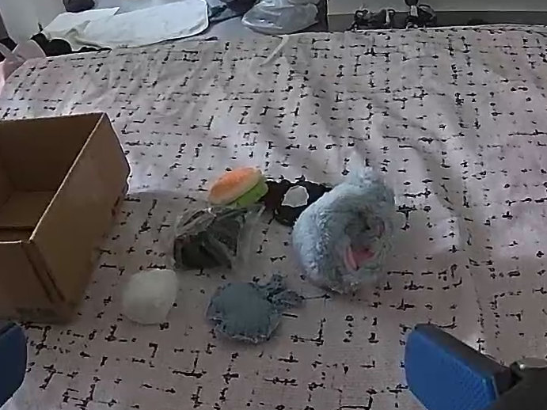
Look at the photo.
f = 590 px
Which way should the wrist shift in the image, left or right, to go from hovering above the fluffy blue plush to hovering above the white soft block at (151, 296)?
left
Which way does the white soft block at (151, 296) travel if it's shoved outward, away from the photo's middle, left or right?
left
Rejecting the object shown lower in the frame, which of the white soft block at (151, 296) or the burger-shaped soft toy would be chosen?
the burger-shaped soft toy
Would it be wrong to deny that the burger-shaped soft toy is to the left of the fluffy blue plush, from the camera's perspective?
yes
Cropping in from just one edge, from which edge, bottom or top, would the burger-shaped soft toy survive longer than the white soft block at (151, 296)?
bottom
